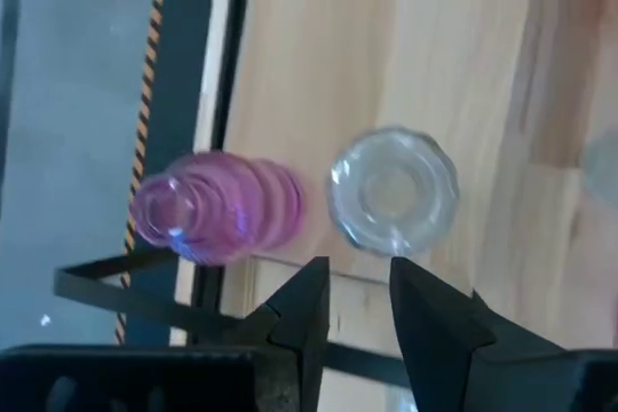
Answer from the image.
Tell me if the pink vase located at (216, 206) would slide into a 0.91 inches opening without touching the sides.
no
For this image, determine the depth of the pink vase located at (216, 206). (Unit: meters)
0.170 meters
